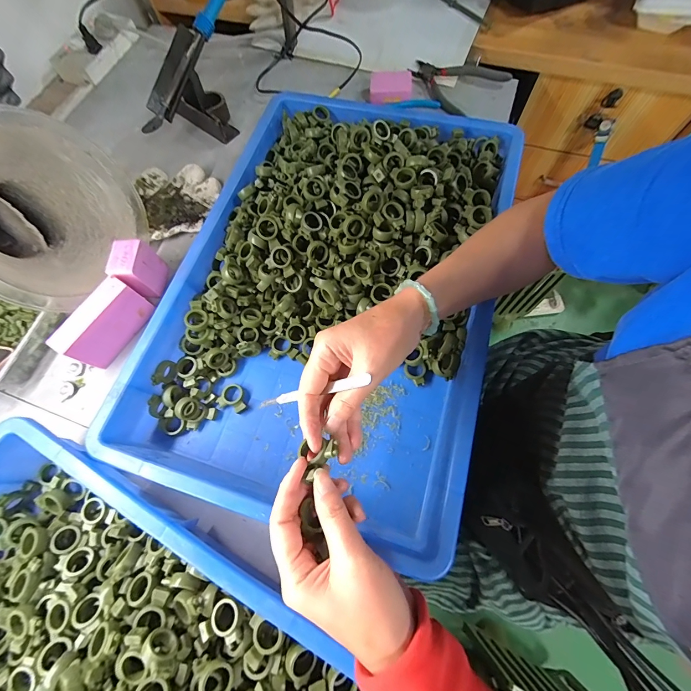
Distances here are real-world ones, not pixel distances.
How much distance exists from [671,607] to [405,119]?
0.574m

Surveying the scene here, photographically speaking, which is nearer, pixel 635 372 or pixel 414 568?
pixel 635 372

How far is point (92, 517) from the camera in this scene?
1.164 feet

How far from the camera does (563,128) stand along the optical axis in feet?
2.409

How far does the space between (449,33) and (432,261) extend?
602 millimetres

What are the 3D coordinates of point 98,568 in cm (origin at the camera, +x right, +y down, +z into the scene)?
(-24.5, 22.2, 32.7)

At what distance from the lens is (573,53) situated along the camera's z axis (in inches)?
24.30

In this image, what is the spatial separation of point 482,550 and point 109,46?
1.139 meters

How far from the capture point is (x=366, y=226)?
0.391 m

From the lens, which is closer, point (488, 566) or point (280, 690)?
point (280, 690)

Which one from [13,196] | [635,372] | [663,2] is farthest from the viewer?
[663,2]

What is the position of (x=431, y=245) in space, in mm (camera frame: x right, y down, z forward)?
(103, -121, 395)

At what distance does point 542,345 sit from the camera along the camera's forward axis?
48.2 cm

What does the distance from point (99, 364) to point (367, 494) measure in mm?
380

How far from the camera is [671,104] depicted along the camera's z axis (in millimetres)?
616

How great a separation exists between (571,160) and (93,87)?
107.7 centimetres

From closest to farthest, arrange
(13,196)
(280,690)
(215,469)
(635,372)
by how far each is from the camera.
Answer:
(635,372) → (280,690) → (215,469) → (13,196)

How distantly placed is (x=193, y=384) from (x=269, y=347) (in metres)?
0.101

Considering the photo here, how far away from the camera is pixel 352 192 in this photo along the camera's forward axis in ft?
1.356

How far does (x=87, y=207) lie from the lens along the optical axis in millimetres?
470

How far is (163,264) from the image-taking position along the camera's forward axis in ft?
1.592

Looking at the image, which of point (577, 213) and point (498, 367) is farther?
point (498, 367)

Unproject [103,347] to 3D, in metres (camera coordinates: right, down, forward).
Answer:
(-0.313, 0.003, 0.425)
